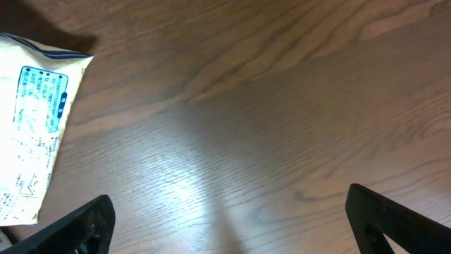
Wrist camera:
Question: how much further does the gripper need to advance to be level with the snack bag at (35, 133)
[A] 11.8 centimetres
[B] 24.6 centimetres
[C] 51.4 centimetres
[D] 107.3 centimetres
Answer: [A]

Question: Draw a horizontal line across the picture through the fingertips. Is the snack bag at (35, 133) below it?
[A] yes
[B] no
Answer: [B]

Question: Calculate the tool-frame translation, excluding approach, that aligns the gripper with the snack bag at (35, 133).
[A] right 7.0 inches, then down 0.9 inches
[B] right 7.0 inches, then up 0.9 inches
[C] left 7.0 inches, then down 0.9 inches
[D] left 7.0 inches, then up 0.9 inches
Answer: [C]

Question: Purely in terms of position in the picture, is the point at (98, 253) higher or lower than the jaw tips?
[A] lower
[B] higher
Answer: [A]

